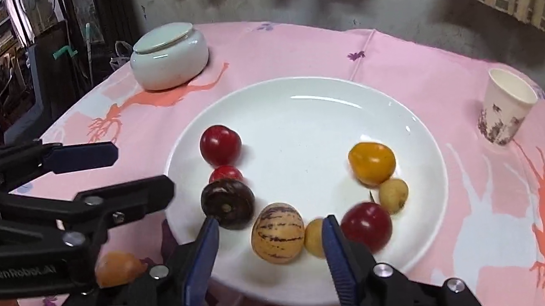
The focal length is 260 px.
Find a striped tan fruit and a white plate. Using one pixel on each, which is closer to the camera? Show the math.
Striped tan fruit: at (278, 232), depth ≈ 16.0 cm
White plate: at (299, 127), depth ≈ 28.2 cm
Comparison: 16.0 < 28.2
Closer to the camera: striped tan fruit
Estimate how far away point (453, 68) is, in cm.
34.1
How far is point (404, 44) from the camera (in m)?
0.403
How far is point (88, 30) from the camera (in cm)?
108.7
